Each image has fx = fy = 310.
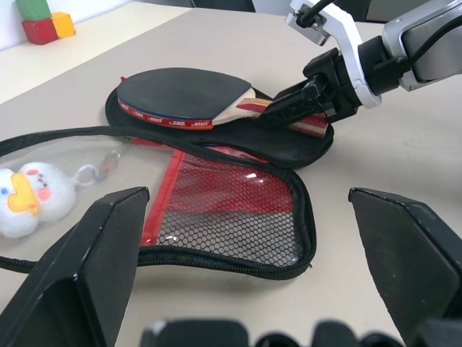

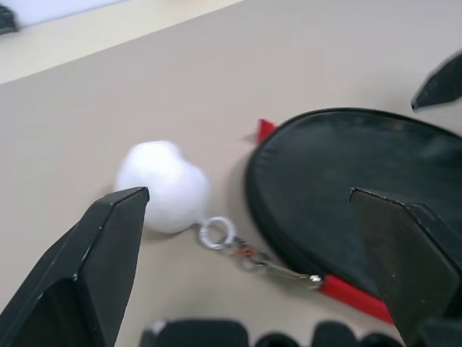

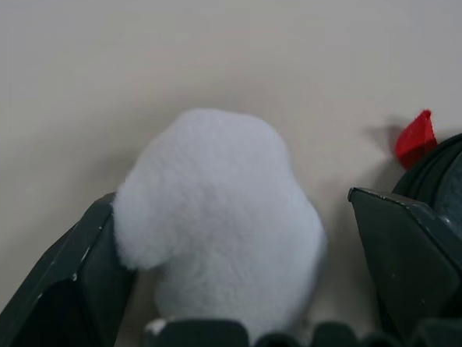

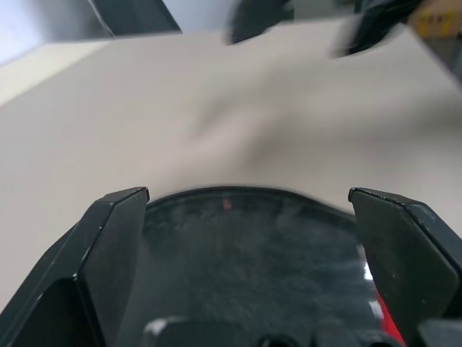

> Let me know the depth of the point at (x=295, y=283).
16.7cm
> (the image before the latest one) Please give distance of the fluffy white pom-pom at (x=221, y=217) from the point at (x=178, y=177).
1.3cm
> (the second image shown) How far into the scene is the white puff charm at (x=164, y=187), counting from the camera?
17.1cm
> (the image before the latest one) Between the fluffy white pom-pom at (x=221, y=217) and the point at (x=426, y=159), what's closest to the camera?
The fluffy white pom-pom at (x=221, y=217)
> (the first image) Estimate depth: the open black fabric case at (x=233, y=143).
30.3cm
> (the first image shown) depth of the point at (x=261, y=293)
19.8cm
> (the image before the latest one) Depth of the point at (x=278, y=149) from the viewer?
8.5cm
